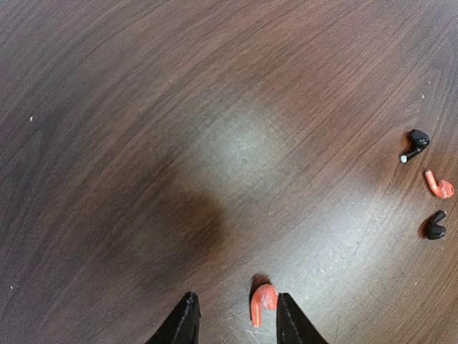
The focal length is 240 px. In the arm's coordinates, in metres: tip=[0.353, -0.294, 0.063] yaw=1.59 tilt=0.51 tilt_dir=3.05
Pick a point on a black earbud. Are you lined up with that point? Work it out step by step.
Black earbud: pixel (434, 231)
Where the gripper would land: (232, 270)
Offset right in the image ≈ 0.163 m
Offset up in the image ≈ 0.016 m
Image right, in the arm's axes = (cos(yaw), sin(yaw)) = (cos(1.59), sin(1.59)) = (-0.019, 1.000)
Image up, in the arm's axes = (-sin(yaw), cos(yaw)) = (-1.000, -0.019)
Move = offset right * image right + offset up * image up = 0.163 * (-0.019, 1.000) + 0.016 * (-1.000, -0.019) = (-0.019, 0.163) m
Target = tip + move = (0.353, -0.294) + (-0.019, 0.163) = (0.334, -0.131) m
Distance to move = sqrt((-0.019)^2 + 0.163^2) = 0.164 m
Lined up (within 0.02 m)? 0.164 >= 0.02, so no
